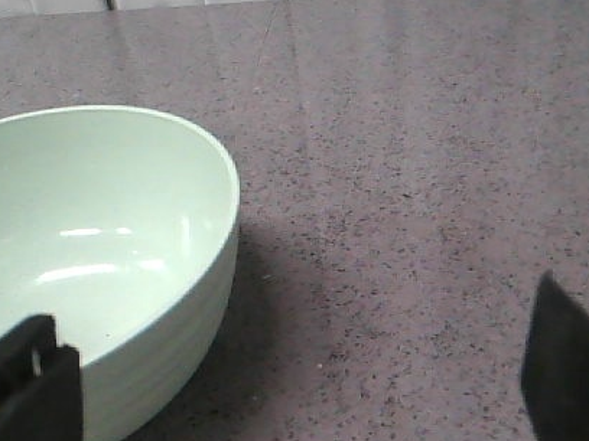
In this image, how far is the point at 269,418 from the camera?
1.100ft

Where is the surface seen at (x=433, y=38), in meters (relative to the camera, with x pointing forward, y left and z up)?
(0.637, -0.126, 0.166)

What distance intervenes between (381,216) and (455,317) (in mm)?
92

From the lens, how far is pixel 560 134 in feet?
1.63

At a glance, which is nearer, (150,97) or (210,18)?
(150,97)

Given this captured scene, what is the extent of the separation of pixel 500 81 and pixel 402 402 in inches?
12.62

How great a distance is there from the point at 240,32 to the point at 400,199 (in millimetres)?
318

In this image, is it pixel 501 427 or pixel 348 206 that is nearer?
pixel 501 427

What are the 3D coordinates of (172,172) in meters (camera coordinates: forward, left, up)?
(0.376, 0.065, 0.026)

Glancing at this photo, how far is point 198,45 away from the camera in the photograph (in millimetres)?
677

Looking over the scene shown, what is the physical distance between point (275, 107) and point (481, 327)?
271mm

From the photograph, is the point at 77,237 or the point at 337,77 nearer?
the point at 77,237

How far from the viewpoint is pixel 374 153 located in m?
0.50

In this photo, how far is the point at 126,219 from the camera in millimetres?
404

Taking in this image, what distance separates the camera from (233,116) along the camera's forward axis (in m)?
0.56

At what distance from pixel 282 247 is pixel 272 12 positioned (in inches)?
14.78

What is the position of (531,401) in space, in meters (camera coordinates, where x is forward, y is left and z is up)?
(0.115, -0.037, -0.028)

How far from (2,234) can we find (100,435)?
0.542 ft

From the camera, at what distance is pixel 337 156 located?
1.646ft

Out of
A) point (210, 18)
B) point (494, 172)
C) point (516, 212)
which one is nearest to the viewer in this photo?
point (516, 212)

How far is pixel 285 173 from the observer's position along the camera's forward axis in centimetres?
49.0

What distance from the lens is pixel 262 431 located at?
33.0 cm

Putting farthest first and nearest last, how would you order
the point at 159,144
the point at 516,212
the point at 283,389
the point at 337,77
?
the point at 337,77, the point at 516,212, the point at 159,144, the point at 283,389
